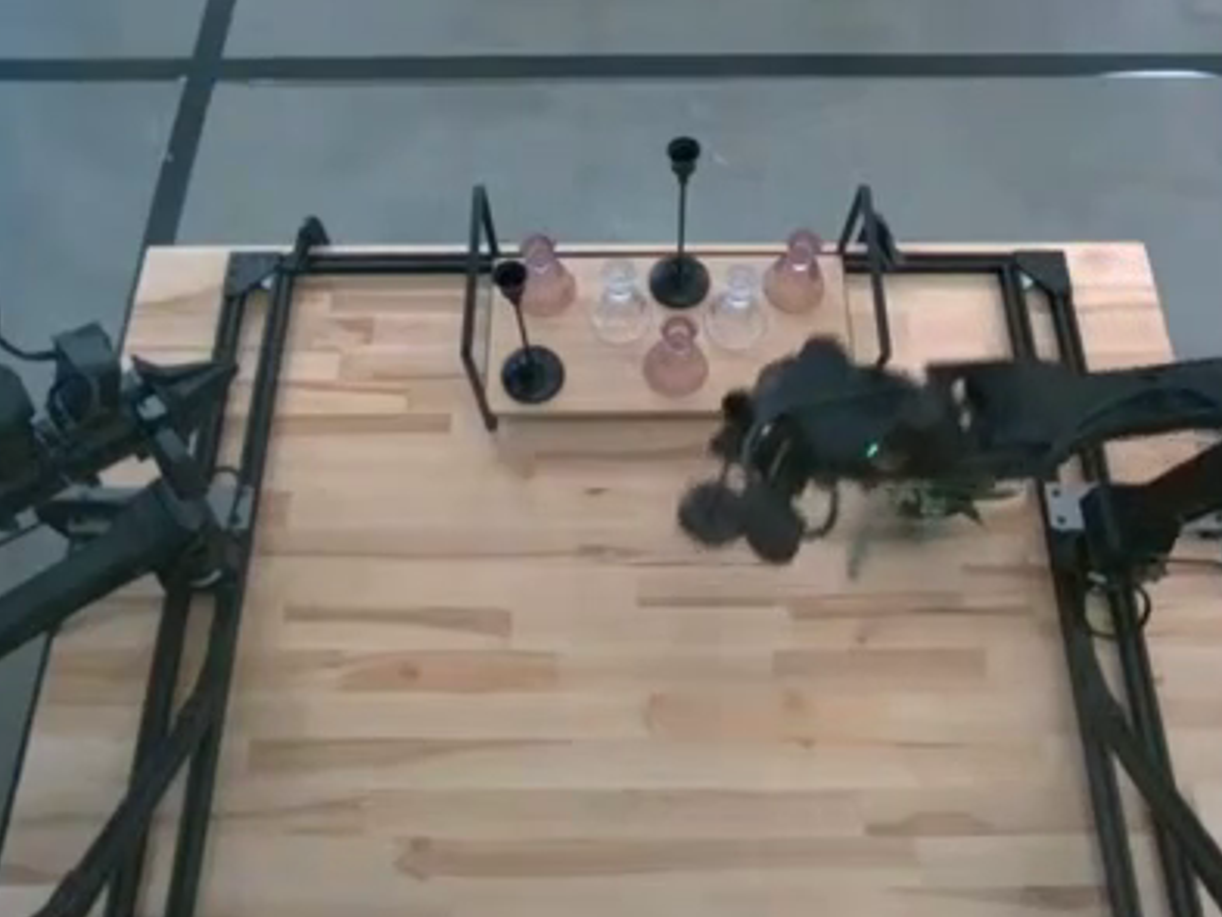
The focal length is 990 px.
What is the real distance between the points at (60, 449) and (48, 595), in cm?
22.4
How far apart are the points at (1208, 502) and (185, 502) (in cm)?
82.2
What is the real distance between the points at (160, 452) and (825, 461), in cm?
50.0
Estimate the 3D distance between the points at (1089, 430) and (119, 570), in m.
0.823
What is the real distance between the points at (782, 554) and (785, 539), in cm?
1.3
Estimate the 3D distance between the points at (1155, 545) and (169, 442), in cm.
83.7
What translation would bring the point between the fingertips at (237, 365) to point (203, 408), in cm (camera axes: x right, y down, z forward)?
-2.1, 3.7, -2.1
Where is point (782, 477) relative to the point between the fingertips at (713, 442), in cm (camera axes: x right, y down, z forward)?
4.6, 2.3, -7.5
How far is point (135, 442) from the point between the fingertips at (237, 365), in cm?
10.7
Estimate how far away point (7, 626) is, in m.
0.878
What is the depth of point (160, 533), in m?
0.910
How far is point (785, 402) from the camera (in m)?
0.711
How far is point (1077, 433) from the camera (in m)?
0.647
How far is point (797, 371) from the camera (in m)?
0.725
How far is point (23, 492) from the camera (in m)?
0.734
